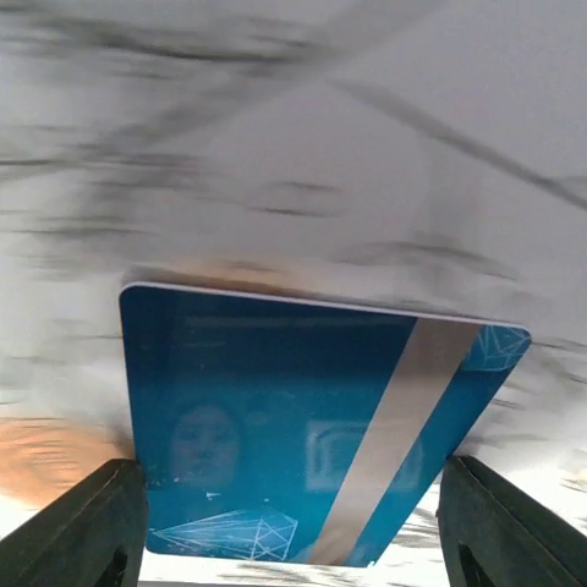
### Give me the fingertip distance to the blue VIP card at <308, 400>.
2.4 cm

